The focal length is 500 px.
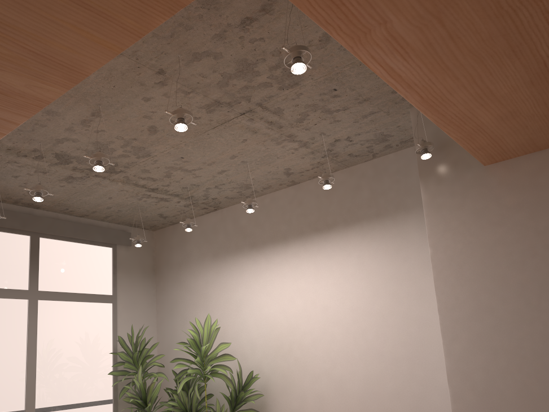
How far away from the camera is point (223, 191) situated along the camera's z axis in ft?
17.6

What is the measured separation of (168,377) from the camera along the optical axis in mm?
6019

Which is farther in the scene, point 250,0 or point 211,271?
point 211,271

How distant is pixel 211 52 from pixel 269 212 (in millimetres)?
2671

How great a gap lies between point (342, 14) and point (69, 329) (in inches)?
189

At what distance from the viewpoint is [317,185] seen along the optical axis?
16.9 feet

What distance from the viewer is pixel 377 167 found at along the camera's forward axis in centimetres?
477

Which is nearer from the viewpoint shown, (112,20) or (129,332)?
(112,20)

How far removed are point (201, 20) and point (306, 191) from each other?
8.94ft

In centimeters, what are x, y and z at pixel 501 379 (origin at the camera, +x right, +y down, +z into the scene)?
(144, 110, 308)

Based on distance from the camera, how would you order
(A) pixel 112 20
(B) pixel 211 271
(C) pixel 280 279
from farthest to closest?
(B) pixel 211 271
(C) pixel 280 279
(A) pixel 112 20

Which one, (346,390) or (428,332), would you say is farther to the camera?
(346,390)

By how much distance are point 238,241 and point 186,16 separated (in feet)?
10.9

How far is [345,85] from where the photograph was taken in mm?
3489

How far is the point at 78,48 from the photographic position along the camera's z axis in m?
1.62

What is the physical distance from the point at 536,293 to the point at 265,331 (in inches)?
113

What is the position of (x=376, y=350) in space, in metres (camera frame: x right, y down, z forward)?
(0.92, 1.30, 4.40)

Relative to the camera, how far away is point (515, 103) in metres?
2.59

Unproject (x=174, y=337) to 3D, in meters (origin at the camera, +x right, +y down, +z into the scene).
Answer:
(-1.26, 1.64, 6.09)

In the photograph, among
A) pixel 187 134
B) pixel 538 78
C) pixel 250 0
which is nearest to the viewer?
pixel 538 78

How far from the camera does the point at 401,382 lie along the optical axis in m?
4.20

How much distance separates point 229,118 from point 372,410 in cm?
280

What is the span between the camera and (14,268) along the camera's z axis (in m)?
5.11
